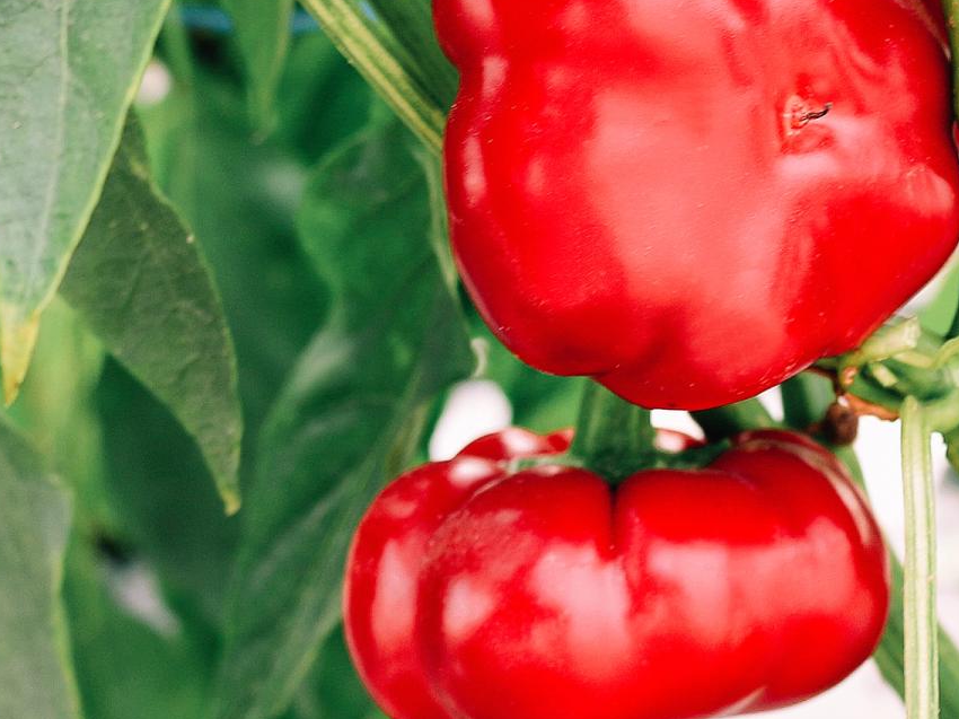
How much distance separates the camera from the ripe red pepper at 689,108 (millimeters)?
377 mm
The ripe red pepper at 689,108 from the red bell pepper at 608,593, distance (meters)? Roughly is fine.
0.08 m
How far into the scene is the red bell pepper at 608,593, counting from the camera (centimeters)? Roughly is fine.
41 cm
